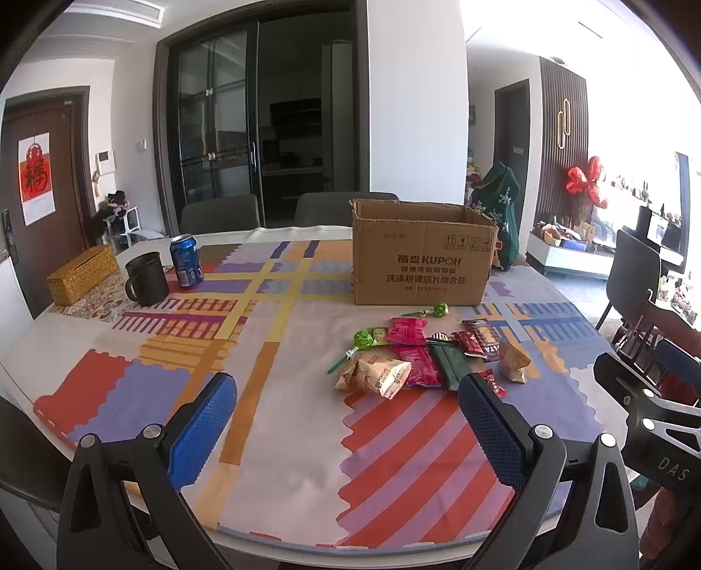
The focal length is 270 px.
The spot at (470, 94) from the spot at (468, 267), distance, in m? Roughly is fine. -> 4.56 m
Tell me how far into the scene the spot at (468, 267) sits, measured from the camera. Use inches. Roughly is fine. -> 16 in
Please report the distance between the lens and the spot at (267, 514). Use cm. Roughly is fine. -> 17 cm
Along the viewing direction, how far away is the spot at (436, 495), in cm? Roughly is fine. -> 18 cm
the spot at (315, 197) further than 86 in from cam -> no
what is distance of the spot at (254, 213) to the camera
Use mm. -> 1001 mm
